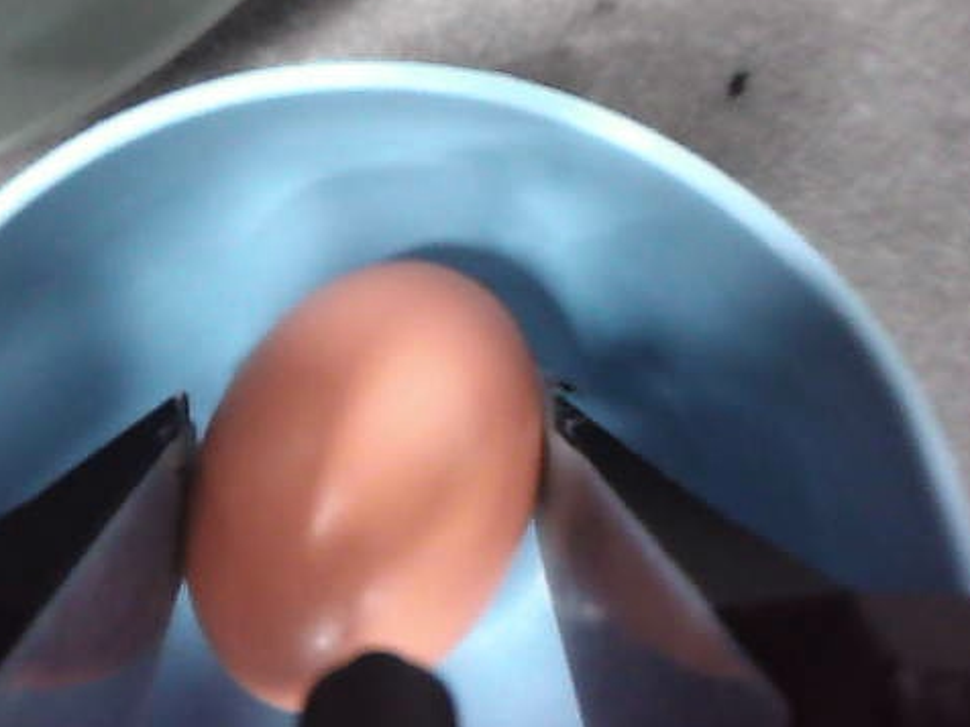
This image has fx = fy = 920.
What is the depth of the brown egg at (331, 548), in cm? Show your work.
True span ≈ 5.6 cm
Edges: (259, 694), (466, 279)
Span in the image = √((466 − 259)² + (694 − 279)²) = 464 px
Distance from the camera = focal length × true span / span in the image = 920 × 5.6 / 464 = 11.1 cm
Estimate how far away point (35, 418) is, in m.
0.12
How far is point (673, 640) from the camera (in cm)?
8.6
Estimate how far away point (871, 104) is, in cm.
14.4
